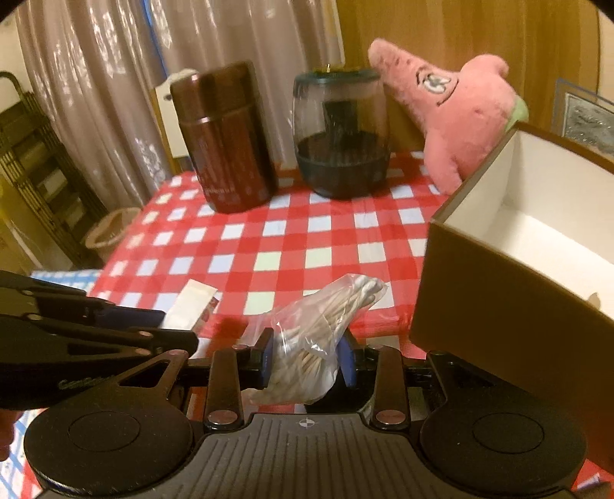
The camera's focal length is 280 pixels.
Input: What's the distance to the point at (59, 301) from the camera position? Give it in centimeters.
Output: ~12.4 cm
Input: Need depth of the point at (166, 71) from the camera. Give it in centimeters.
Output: ~98.9 cm
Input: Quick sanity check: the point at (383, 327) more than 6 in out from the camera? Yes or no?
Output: yes
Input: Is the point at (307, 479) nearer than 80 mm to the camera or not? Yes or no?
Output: yes
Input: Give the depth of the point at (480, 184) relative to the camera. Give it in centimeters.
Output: ~16.9 cm
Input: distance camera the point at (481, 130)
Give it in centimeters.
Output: ~25.8 cm
